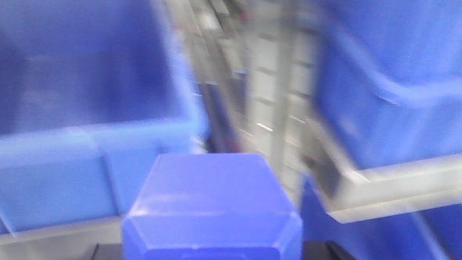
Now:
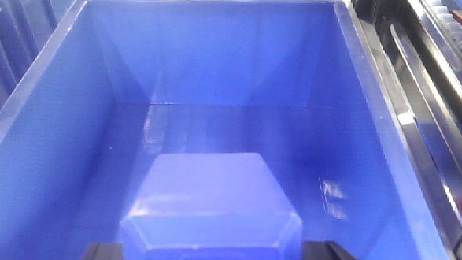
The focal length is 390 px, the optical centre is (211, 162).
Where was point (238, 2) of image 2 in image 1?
out of view
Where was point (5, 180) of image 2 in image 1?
out of view
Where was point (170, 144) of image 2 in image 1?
[91, 98]
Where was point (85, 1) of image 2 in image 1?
out of view
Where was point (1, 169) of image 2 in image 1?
out of view
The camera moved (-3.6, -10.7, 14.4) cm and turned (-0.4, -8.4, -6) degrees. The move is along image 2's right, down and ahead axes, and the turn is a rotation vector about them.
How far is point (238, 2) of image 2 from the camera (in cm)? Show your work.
Match in image 1: out of view, so can't triangulate
Estimated depth ≈ 51.1 cm
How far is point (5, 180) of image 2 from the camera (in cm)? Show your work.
Match in image 1: out of view, so can't triangulate
Estimated depth ≈ 33.7 cm
